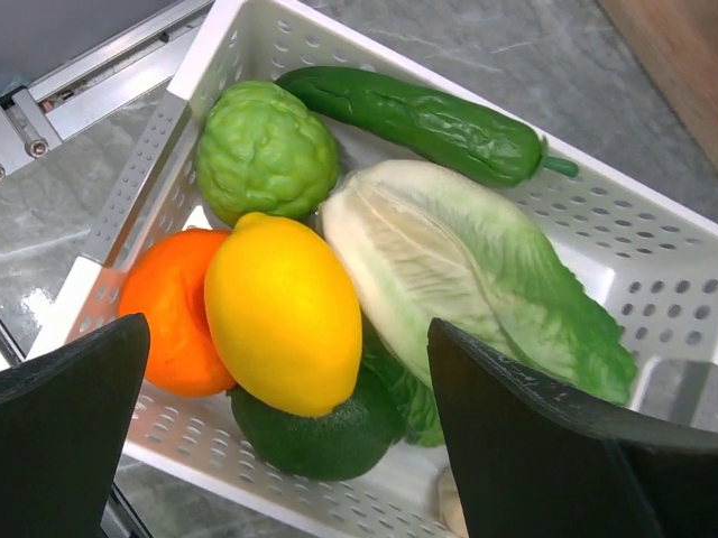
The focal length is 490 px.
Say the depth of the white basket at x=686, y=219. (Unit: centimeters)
23.6

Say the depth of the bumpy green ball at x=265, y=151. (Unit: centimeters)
21.9

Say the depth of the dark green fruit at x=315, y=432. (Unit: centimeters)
22.1

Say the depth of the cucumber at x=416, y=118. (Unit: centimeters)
21.6

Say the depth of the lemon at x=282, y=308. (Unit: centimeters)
18.3

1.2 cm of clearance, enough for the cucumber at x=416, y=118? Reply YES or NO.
NO.

